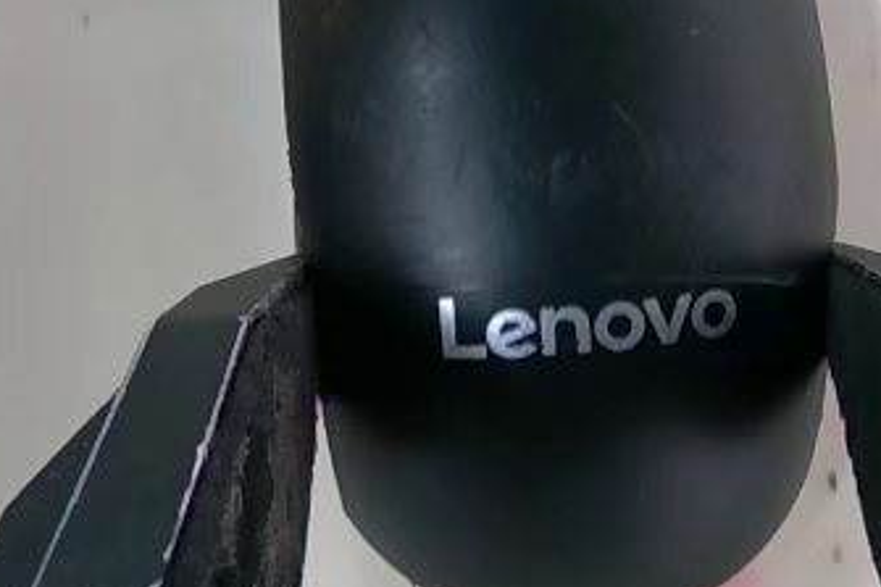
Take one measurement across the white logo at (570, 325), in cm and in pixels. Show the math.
True size: about 2.5 cm
Endpoints: (441, 330), (735, 319)
Size in the image = sqrt((735 - 441)^2 + (330 - 319)^2) = 294 px
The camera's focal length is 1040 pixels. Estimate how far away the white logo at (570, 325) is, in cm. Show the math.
Distance = focal length * true size / size in the image = 1040 * 2.5 / 294 = 8.8 cm
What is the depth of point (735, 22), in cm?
9.7
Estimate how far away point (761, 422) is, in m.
0.09
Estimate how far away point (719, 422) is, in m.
0.09
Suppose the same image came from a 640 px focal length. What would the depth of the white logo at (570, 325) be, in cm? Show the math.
Distance = focal length * true size / size in the image = 640 * 2.5 / 294 = 5.4 cm
